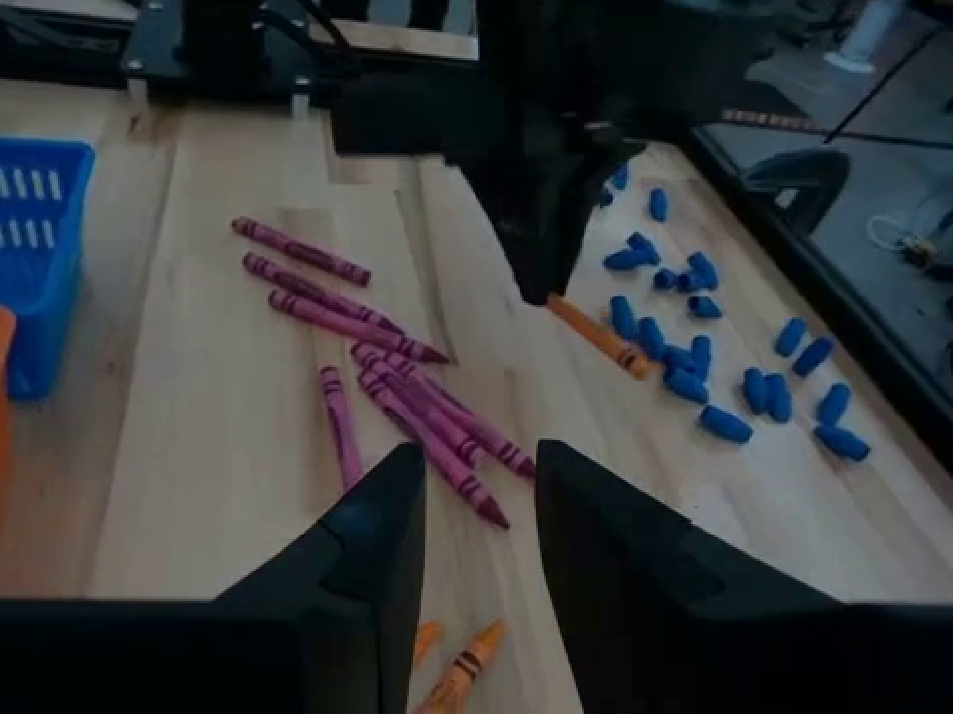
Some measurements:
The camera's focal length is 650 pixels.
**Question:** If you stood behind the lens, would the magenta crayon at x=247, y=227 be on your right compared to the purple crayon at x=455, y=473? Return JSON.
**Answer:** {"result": "no"}

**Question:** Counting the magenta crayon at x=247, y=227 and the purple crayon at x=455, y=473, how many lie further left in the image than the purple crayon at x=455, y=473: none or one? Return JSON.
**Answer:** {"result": "one"}

